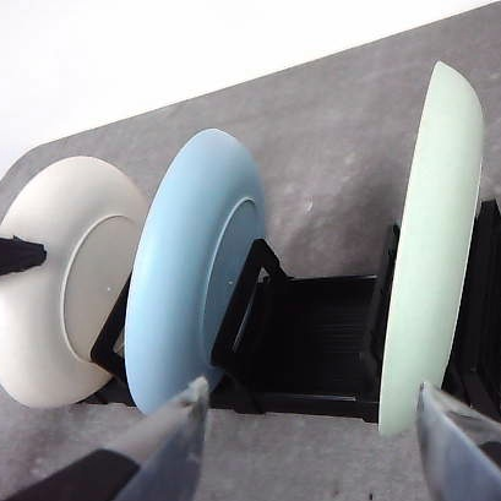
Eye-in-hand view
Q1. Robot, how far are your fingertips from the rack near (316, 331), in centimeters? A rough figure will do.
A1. 30 centimetres

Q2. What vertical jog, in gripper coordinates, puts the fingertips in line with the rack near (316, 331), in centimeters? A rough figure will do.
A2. 11 centimetres down

